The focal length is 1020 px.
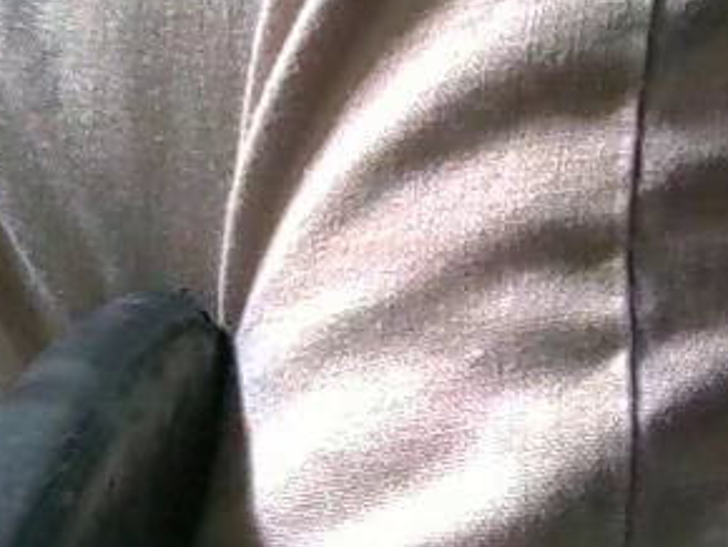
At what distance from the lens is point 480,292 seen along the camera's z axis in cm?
7.6

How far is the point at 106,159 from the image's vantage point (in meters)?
0.10

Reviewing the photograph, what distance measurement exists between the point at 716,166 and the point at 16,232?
0.07m

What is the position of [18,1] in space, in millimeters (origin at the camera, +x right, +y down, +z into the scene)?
(-31, -25, 98)

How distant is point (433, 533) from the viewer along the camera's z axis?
0.247 ft

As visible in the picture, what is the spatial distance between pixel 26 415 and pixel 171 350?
0.048 ft

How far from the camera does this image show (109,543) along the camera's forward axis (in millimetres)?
72

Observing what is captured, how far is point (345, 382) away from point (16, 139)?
0.135 ft

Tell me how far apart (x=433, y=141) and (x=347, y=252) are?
1.2 centimetres

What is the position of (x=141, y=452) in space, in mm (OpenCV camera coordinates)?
(-16, 14, 79)

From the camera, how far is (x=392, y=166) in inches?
3.13

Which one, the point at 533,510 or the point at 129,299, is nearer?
the point at 533,510

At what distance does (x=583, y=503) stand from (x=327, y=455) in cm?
2.2

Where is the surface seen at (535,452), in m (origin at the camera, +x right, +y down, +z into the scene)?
(0.013, 0.013, 0.073)

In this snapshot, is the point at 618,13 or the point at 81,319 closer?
the point at 618,13

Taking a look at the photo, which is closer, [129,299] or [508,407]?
[508,407]

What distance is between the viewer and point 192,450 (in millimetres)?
87

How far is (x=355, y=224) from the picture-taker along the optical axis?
82 mm

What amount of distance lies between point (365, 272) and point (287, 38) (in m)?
0.02

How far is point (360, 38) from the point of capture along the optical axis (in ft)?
0.27

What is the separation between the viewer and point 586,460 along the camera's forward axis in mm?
71
